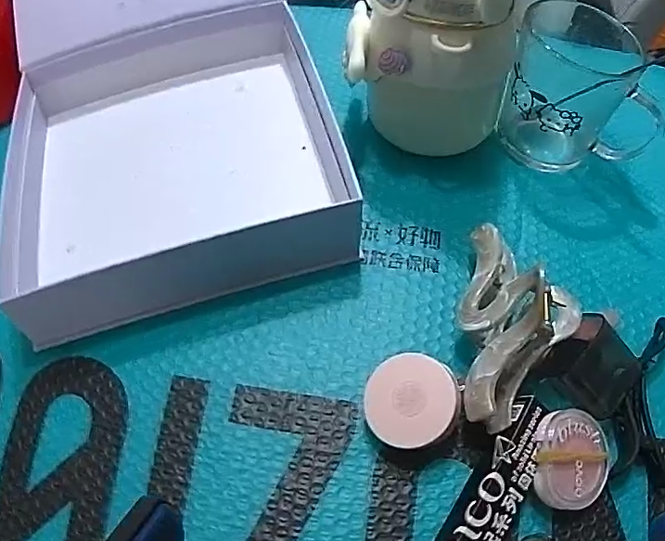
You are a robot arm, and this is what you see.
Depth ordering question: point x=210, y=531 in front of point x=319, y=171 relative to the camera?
Yes.
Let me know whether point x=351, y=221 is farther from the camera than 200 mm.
Yes.
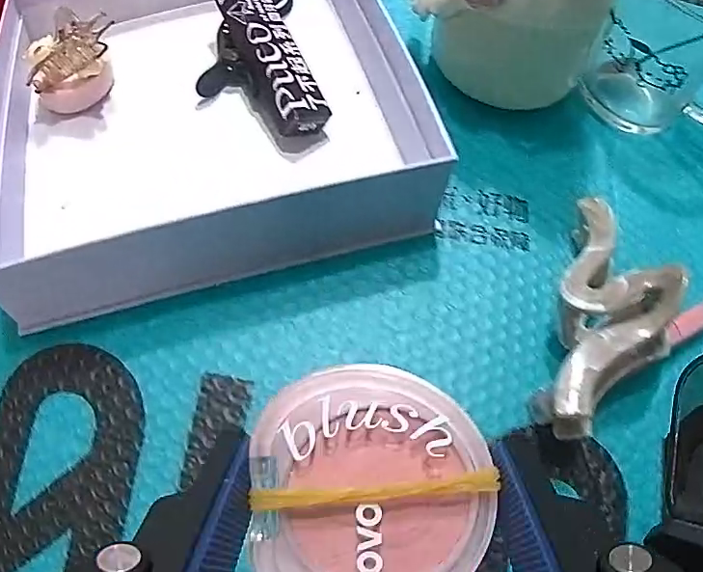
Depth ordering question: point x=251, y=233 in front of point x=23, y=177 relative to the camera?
Yes.
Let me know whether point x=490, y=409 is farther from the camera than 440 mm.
No.
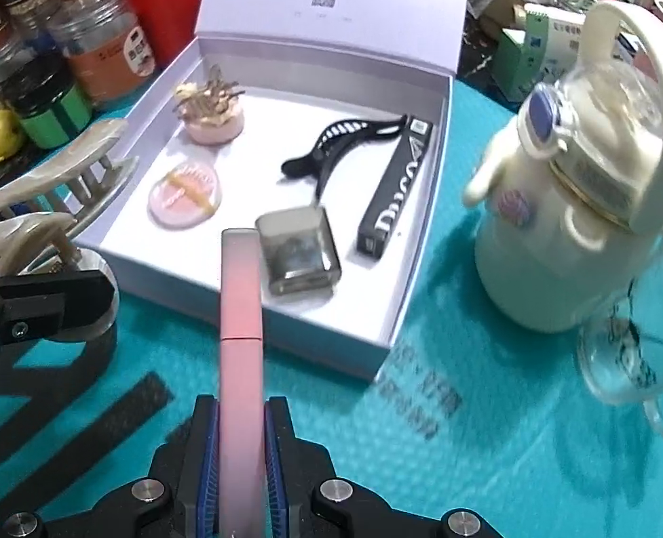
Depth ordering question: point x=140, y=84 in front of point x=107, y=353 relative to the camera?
No.
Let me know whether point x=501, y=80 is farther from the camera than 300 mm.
Yes.
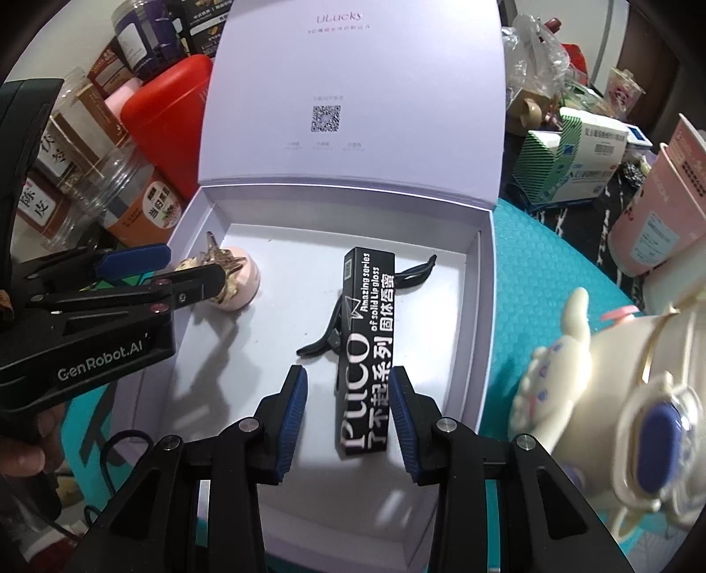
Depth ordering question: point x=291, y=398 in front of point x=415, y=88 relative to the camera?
Yes.
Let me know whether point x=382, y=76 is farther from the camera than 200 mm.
No.
